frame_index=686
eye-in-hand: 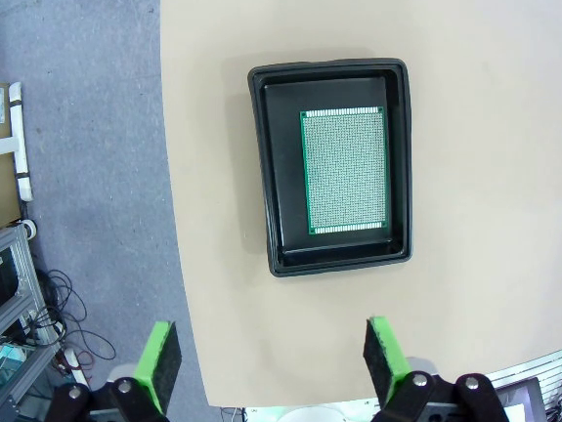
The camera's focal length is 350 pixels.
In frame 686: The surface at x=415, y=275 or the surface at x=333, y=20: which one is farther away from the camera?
surface at x=415, y=275
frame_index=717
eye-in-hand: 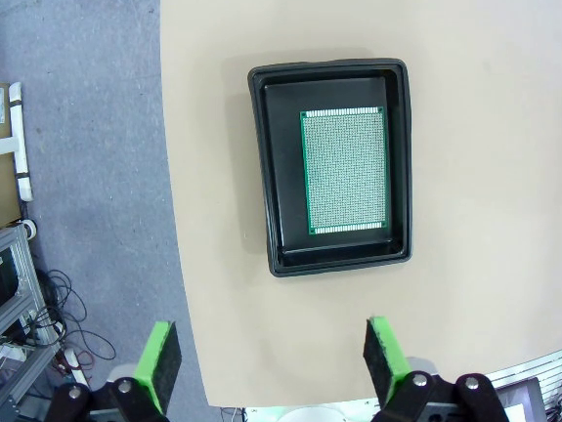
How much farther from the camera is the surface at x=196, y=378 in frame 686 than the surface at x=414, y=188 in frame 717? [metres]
1.121
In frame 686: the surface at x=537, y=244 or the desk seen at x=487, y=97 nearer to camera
desk seen at x=487, y=97
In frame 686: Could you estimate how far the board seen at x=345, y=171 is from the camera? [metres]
0.332
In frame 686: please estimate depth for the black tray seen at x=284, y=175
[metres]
0.331
